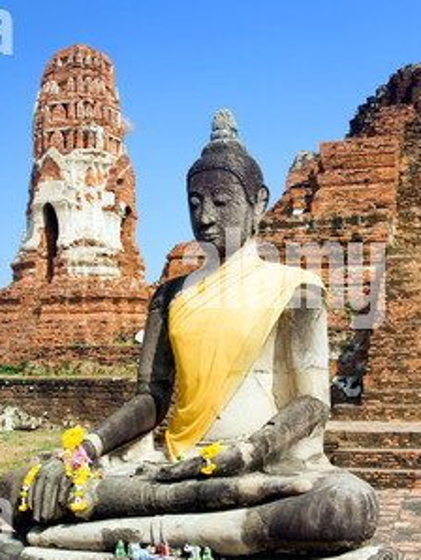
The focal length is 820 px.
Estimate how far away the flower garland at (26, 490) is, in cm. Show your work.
Edges: (34, 465), (20, 511)
Actual size ≈ 25.6 cm
Apparent size = sqrt((34 - 20)^2 + (511 - 465)^2) = 48 px
Depth = focal length * actual size / apparent size = 820 * 25.6 / 48 = 437.3 cm
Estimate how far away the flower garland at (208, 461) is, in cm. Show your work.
Edges: (216, 442), (203, 474)
Actual size ≈ 17.0 cm
Apparent size = sqrt((216 - 203)^2 + (474 - 442)^2) = 35 px
Depth = focal length * actual size / apparent size = 820 * 17.0 / 35 = 398.3 cm
